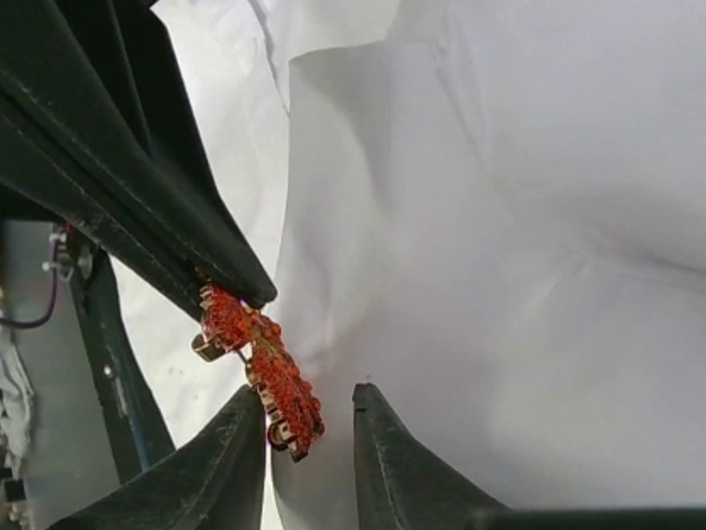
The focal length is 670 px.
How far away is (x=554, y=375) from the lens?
0.200 m

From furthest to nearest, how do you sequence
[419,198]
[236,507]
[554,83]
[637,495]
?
[419,198] > [554,83] > [637,495] > [236,507]

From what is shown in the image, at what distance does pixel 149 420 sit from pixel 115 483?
0.377 ft

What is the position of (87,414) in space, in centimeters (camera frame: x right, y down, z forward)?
(-25.3, 14.2, 61.6)

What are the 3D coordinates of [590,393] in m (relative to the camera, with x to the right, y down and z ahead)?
(0.068, 0.037, 0.190)

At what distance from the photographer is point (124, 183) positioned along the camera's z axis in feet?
0.402

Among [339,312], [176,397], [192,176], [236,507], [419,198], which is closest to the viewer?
[236,507]

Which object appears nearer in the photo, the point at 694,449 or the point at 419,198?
the point at 694,449

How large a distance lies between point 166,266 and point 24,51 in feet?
0.148

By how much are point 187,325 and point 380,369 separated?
5.76 inches

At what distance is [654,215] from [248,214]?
223 millimetres

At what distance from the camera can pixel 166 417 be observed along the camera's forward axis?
36.1 centimetres

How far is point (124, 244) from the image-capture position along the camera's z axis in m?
0.128

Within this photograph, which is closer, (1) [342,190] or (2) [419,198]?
(2) [419,198]

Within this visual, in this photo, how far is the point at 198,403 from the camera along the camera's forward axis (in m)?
0.340

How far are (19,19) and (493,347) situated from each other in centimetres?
16.3

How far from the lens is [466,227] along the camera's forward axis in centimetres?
23.2

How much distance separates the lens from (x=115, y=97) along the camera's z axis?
0.136m

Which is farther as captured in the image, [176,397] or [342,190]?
[176,397]

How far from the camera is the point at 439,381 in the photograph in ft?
0.766

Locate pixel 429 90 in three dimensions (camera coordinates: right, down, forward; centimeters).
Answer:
(2.8, -6.3, 24.8)

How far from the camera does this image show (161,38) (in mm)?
164

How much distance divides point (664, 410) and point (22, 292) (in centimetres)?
82.9
